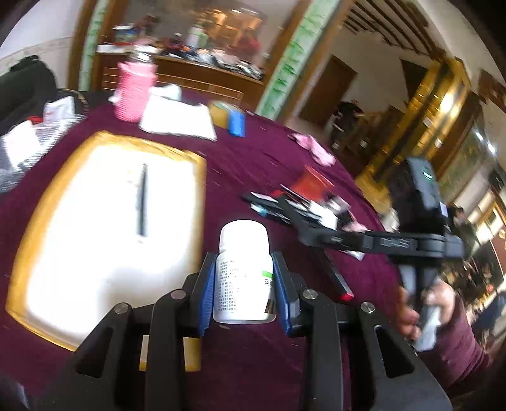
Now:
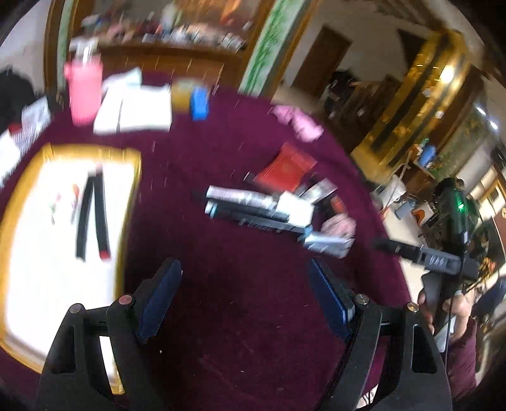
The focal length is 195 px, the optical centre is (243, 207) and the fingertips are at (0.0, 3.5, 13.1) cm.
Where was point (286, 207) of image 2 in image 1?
[317, 212]
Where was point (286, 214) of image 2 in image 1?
[318, 215]
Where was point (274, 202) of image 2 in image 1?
[307, 208]
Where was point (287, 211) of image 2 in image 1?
[319, 214]
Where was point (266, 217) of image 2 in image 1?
[303, 218]
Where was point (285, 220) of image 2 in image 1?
[318, 221]
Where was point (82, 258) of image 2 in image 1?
[143, 236]
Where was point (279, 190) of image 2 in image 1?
[309, 200]
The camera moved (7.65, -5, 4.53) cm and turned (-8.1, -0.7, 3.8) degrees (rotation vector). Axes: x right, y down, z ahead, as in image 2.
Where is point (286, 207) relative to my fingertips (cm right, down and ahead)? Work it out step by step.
Same point in image 1: (317, 212)
Lens distortion: too large to triangulate
Depth by eye ≈ 30.3 cm
Right of the camera = (x - centre x) · depth / focal length = (286 - 243) · 30.3 / 195 = 6.7 cm
Down from the camera = (y - centre y) · depth / focal length = (207 - 207) · 30.3 / 195 = 0.0 cm
From the fingertips = (right, down, depth) - fingertips = (6.7, 0.0, 30.3) - (0.0, 3.5, 13.1) = (6.7, -3.5, 17.2) cm
Between the fingers? no
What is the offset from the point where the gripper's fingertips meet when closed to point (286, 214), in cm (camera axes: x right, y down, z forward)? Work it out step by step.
Same point in image 1: (318, 215)
Lens distortion: too large to triangulate
Depth by eye ≈ 29.7 cm
Right of the camera = (x - centre x) · depth / focal length = (286 - 243) · 29.7 / 195 = 6.5 cm
Down from the camera = (y - centre y) · depth / focal length = (214 - 207) · 29.7 / 195 = 1.1 cm
From the fingertips = (right, down, depth) - fingertips = (6.5, 1.1, 29.7) - (0.0, 3.5, 13.1) = (6.5, -2.4, 16.6) cm
Between the fingers? no
